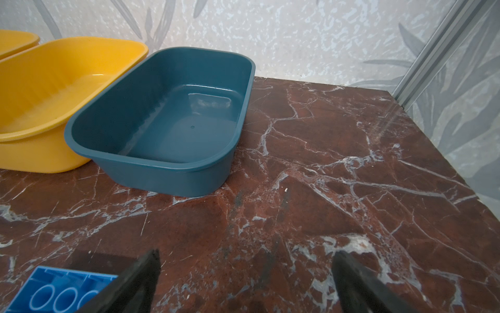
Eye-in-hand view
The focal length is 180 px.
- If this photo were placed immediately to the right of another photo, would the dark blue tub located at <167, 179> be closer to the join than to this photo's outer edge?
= yes
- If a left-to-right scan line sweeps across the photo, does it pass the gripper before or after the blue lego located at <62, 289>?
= after
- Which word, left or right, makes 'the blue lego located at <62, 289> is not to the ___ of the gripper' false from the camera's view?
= left
